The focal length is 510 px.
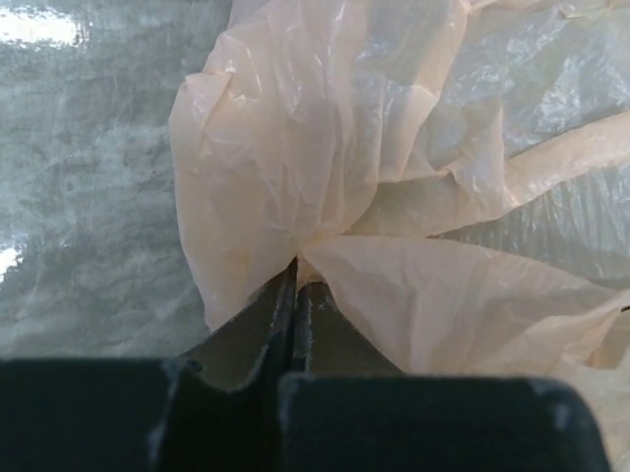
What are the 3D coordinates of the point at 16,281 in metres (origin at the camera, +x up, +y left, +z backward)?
(-0.017, 0.110, -0.189)

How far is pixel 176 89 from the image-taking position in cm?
19.5

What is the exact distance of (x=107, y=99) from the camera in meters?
0.187

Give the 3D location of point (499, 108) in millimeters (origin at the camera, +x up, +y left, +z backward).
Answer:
(54, -79, -214)

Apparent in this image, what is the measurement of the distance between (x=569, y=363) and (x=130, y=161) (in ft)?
0.615

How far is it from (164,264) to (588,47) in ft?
0.680

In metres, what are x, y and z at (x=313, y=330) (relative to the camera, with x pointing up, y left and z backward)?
(-0.017, 0.000, -0.094)

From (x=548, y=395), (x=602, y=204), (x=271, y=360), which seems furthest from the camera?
(x=602, y=204)

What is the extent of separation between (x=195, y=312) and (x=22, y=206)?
0.255 feet

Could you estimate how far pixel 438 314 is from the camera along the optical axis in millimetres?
183

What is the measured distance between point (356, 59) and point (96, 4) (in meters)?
0.095

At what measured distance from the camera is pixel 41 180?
18.5cm

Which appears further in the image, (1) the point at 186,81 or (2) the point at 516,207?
(2) the point at 516,207

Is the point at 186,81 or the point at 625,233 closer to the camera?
the point at 186,81

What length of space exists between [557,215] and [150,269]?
176 mm

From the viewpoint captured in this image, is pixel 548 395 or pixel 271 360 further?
pixel 271 360

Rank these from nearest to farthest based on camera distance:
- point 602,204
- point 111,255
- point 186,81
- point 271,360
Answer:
point 271,360 < point 186,81 < point 111,255 < point 602,204

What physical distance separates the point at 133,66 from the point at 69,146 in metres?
0.038

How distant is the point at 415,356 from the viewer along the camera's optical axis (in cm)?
17.6

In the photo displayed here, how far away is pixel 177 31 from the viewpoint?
19.1 centimetres

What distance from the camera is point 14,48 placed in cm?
17.3

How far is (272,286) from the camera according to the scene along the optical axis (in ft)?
0.398

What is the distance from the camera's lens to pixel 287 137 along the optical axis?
0.170 meters
